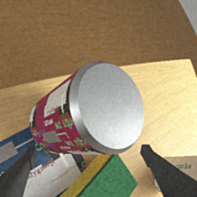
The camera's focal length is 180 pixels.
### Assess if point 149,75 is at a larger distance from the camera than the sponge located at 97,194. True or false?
True

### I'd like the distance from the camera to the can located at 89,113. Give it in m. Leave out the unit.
0.116

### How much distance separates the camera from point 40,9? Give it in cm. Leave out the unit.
122.9

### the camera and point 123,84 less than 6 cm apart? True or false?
False

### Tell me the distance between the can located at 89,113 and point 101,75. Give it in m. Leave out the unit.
0.031

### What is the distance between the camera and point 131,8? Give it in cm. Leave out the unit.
203.4

